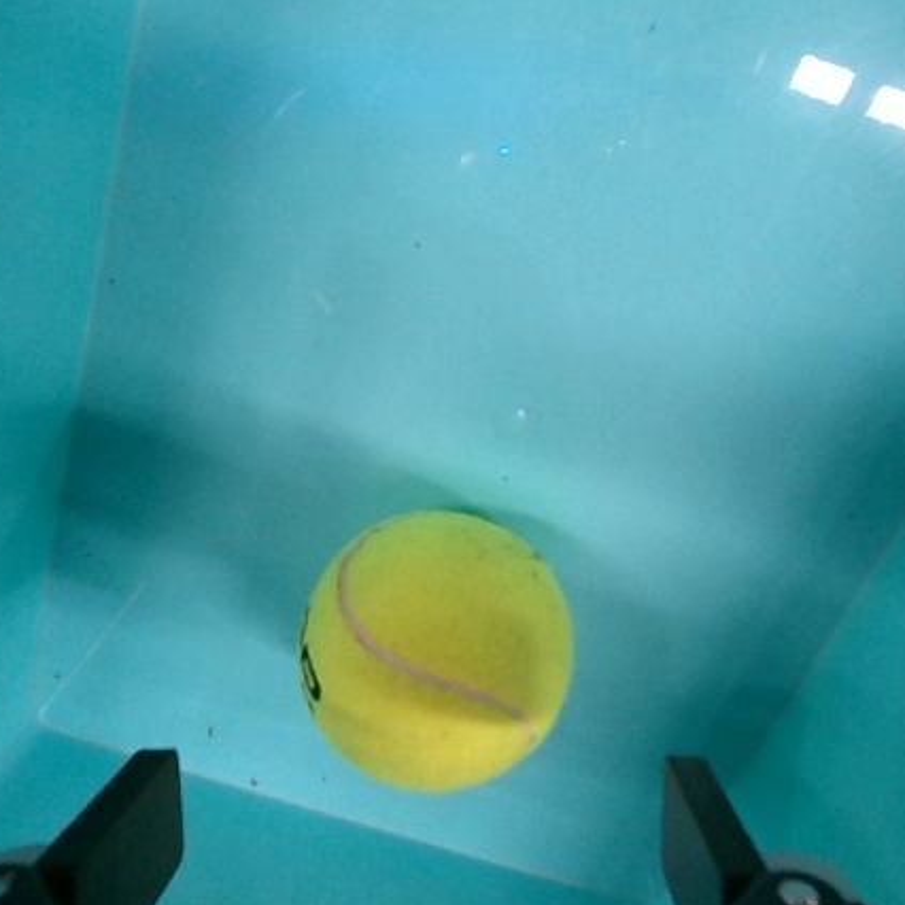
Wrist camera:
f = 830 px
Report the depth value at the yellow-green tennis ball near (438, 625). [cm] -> ~17.0cm.
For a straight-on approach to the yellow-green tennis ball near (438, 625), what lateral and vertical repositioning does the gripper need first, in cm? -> Right by 0.2cm / up by 2.8cm.
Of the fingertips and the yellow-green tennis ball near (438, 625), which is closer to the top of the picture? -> The yellow-green tennis ball near (438, 625).
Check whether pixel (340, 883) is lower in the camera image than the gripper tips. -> Yes.
